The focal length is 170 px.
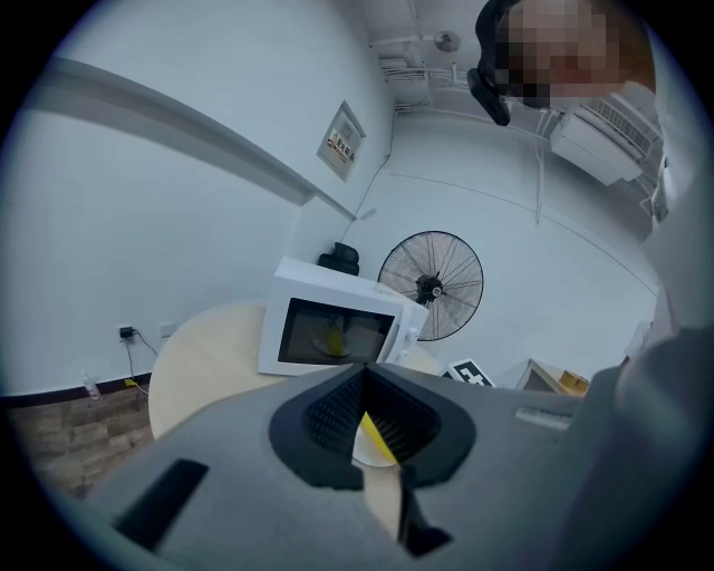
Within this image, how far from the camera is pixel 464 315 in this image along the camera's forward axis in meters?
1.078

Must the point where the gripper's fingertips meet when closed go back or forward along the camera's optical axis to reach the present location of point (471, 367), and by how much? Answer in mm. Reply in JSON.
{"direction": "forward", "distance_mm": 93}

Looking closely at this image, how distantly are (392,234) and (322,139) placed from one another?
106.5cm

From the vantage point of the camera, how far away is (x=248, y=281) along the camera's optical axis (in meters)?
1.092

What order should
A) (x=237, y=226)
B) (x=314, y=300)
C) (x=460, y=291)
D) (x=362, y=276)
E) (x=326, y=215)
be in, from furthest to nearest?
(x=362, y=276)
(x=326, y=215)
(x=460, y=291)
(x=237, y=226)
(x=314, y=300)

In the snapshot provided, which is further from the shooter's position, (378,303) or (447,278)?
(447,278)

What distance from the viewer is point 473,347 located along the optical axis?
4.276 feet

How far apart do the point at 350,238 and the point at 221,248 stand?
1.272 metres

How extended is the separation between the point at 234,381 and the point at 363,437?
29.8 centimetres

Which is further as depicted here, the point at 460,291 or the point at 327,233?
the point at 327,233

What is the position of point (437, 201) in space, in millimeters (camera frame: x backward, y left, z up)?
(-1506, -781, 820)

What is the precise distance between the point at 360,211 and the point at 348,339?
168.4 cm

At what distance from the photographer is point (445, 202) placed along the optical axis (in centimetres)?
147.4

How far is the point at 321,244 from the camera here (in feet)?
5.021

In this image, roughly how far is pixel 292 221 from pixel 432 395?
1.433 m

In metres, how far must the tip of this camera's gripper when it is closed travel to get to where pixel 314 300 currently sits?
0.255

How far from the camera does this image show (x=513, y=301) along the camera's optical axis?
3.868 feet

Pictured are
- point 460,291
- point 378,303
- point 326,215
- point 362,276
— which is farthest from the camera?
point 362,276

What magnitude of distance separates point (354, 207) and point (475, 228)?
1219mm

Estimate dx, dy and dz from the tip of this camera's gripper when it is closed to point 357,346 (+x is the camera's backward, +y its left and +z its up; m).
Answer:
(-0.316, 0.014, -0.114)

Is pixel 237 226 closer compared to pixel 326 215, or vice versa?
pixel 237 226

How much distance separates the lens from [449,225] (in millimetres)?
1462

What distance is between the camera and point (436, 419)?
0.173 ft

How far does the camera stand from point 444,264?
109.7 centimetres

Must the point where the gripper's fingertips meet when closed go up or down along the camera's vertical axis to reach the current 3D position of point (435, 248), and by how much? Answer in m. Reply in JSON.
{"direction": "up", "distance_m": 0.284}

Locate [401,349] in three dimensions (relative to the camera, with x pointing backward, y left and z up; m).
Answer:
(-0.480, -0.124, -0.203)

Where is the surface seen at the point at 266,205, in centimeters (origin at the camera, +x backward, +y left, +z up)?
(-100.0, 63.9, 52.5)
